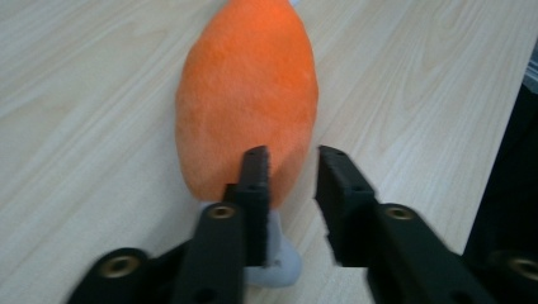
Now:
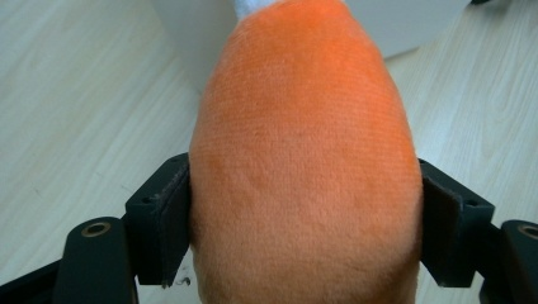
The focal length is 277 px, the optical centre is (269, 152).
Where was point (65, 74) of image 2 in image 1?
out of view
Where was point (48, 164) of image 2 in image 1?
out of view
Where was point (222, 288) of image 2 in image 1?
moved
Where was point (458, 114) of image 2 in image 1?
[401, 24]
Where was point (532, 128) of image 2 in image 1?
[477, 51]
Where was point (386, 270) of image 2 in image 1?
moved
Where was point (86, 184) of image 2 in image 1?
out of view
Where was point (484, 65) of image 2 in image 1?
out of view
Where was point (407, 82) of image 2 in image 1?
out of view
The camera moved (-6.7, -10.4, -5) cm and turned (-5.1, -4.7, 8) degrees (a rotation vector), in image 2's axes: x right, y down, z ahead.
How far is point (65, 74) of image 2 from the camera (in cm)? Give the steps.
Same point in image 1: out of view, so can't triangulate
Estimated depth ≈ 26.5 cm
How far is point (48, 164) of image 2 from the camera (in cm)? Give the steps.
Same point in image 1: out of view, so can't triangulate
Estimated depth ≈ 24.1 cm
